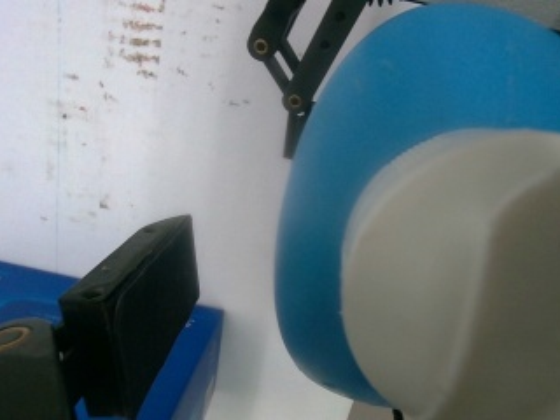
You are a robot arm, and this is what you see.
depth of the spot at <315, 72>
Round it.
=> 0.14 m
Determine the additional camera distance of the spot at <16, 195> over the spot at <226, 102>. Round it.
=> 0.05 m
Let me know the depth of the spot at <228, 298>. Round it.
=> 0.35 m
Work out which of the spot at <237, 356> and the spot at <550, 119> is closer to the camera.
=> the spot at <550, 119>
